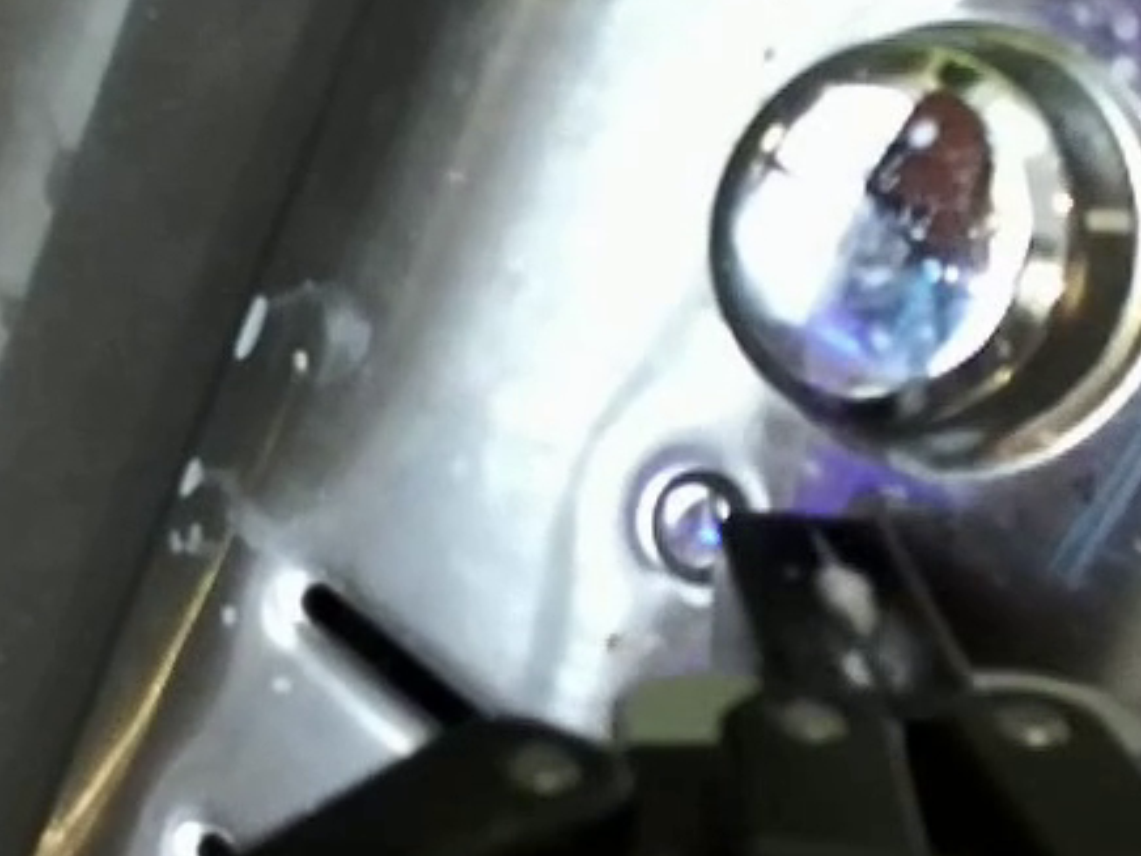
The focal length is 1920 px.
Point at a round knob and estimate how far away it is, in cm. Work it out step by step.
Pixel: (943, 200)
Edges: (943, 30), (943, 467)
Size in the image = 467 − 30 = 437 px
Physical size ≈ 3.7 cm
Distance from the camera = focal length × physical size / size in the image = 1920 × 3.7 / 437 = 16.3 cm
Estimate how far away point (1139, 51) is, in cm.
15.7
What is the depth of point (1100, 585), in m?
0.159
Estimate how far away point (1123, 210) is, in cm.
15.4
